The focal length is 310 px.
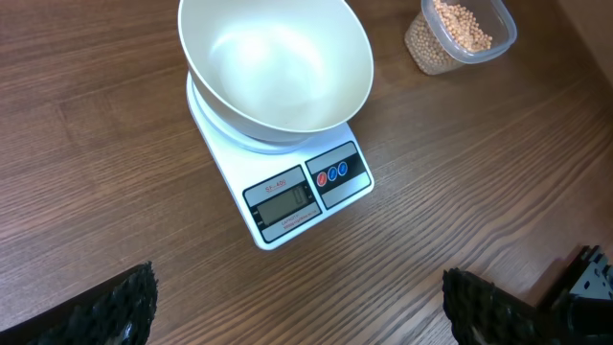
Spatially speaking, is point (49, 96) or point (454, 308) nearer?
point (454, 308)

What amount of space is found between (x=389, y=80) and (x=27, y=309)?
17.39 inches

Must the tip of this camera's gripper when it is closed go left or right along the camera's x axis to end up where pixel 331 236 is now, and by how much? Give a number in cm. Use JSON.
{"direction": "right", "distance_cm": 2.8}

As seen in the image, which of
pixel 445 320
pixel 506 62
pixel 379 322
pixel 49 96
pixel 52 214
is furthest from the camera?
pixel 506 62

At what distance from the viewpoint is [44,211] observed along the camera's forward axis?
245 mm

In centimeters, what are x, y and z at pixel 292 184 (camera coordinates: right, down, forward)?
(-1.4, 1.1, 31.0)

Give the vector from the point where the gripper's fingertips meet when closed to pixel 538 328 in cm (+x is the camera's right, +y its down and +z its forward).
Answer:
(4.8, -0.3, -3.3)

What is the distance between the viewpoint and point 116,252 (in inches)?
10.06

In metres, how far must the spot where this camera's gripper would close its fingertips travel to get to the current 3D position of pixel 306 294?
0.226

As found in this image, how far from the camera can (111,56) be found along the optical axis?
29.9 centimetres

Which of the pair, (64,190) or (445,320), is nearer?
(64,190)

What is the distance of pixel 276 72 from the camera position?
1.040 feet

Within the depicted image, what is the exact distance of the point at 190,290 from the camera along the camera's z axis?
0.268 m

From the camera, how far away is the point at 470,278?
0.286ft

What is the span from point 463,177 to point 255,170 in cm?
29.8

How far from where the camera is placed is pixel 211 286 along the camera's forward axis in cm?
27.5

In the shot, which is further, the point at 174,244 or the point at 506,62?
the point at 506,62

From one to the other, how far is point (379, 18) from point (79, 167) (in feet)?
1.391

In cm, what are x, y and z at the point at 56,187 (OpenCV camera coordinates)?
(-20.6, 1.1, 25.3)

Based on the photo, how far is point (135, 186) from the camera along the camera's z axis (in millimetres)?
275

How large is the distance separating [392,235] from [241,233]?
0.174 metres

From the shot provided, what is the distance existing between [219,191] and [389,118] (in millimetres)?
238

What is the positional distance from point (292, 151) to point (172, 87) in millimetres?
137

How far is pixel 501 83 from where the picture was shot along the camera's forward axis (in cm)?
52.7

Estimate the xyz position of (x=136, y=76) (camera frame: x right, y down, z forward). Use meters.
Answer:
(-0.167, -0.095, 0.302)

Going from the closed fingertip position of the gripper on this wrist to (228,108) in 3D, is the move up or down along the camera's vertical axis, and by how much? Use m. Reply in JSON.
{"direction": "up", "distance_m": 0.079}

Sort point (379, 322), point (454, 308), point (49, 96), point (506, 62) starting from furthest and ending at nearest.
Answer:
point (506, 62)
point (379, 322)
point (49, 96)
point (454, 308)
